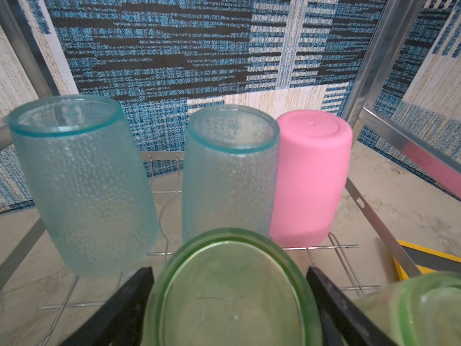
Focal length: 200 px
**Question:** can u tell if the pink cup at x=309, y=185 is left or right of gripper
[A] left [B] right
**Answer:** B

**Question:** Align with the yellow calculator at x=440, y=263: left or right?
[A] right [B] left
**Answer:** A

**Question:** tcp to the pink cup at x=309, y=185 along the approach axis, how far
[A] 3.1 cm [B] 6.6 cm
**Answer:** B

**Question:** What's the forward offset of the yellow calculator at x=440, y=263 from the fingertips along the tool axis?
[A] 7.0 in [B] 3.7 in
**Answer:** B

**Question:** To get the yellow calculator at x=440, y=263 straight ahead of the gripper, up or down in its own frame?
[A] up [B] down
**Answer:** B

